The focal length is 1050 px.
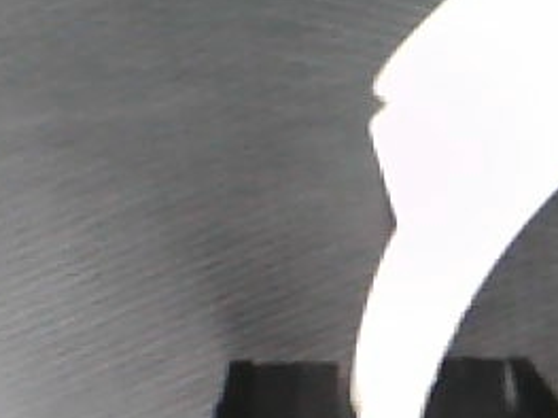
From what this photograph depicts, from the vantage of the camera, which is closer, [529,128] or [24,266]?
[529,128]

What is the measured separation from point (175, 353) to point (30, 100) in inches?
1.52

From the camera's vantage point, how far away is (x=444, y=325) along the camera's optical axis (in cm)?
10.6

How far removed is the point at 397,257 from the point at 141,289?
4.3cm

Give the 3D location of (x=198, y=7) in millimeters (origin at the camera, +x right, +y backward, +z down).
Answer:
(-10, -129, -25)

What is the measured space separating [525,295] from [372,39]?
39 mm

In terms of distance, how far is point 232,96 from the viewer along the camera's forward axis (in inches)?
5.20

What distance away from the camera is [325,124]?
0.131 metres

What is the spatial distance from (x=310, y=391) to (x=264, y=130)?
0.129 ft

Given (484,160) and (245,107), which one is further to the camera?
(245,107)

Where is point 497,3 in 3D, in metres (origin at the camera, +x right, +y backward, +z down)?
(0.024, -0.115, -0.023)

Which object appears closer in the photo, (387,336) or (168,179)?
(387,336)

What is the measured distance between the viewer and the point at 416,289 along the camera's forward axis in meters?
0.110

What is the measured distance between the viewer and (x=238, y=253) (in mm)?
139

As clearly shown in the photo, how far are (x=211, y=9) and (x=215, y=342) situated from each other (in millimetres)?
45

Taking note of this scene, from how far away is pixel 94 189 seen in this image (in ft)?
0.455

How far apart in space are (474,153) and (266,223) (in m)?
0.037

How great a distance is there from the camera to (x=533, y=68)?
104mm

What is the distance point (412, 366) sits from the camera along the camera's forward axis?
0.343ft

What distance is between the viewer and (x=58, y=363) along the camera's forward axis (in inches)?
5.79

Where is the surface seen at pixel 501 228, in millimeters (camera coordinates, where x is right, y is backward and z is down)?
(23, -107, 2)
